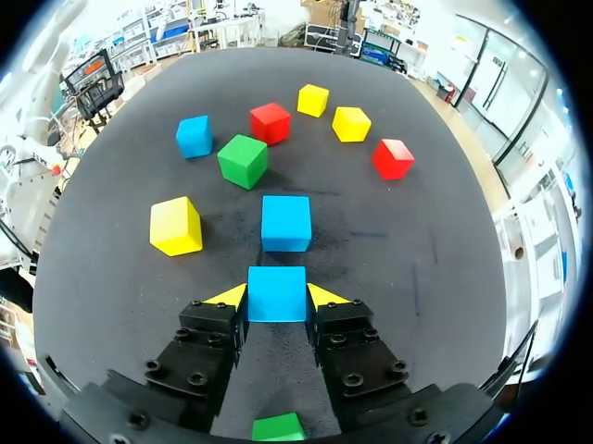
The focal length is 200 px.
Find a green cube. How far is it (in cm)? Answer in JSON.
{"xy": [244, 156], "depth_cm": 14.4}
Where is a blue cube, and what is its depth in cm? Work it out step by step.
Position in the image: (284, 213)
Edges: (261, 224), (310, 224)
Span in pixels = 310 − 261 = 49 px
Actual span ≈ 3.0 cm
Depth = focal length × actual span ÷ span in pixels = 200 × 3.0 ÷ 49 = 12.2 cm
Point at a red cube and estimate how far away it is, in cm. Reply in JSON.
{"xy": [271, 119], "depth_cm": 16.9}
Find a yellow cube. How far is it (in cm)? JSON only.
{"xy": [176, 228], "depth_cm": 11.2}
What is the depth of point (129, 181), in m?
0.16
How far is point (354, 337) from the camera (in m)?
0.06
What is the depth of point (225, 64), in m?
0.32
